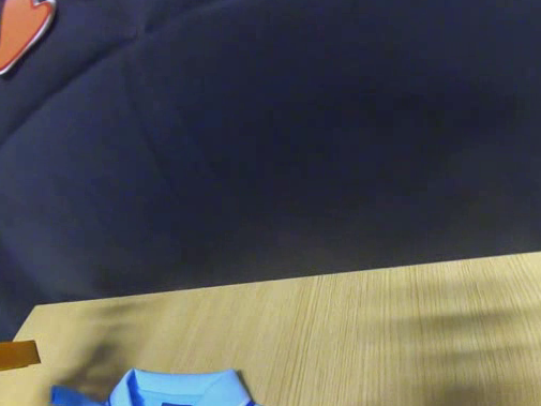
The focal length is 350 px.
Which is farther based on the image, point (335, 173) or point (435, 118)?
point (335, 173)

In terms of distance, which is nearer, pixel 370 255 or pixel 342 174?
pixel 342 174

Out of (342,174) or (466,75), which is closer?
(466,75)

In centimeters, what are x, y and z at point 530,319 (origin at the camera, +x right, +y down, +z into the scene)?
(20.2, 9.6, 19.6)

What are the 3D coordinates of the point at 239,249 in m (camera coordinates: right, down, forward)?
(-0.031, 0.050, 0.333)

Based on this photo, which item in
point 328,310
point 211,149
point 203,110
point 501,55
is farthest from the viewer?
point 328,310

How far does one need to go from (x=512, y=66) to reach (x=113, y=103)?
263mm

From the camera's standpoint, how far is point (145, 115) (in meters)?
0.237

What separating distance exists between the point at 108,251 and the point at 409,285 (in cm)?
34.3

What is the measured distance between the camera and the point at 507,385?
0.158m

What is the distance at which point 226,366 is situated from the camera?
28.2 centimetres

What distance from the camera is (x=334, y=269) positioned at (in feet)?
1.072

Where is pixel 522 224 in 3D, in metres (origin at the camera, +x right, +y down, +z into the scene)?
(0.204, 0.010, 0.228)

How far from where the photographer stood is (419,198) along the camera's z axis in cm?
23.9

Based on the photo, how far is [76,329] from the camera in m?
0.460

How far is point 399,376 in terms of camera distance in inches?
8.09

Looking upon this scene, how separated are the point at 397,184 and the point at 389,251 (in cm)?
8.7

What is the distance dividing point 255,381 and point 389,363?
0.383ft

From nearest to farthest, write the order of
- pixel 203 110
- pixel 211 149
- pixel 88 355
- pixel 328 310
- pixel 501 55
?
pixel 501 55, pixel 203 110, pixel 211 149, pixel 328 310, pixel 88 355

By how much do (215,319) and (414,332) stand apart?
213mm

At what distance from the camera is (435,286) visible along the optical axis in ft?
0.900

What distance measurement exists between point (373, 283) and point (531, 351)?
6.55 inches

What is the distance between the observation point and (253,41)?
18.4 cm
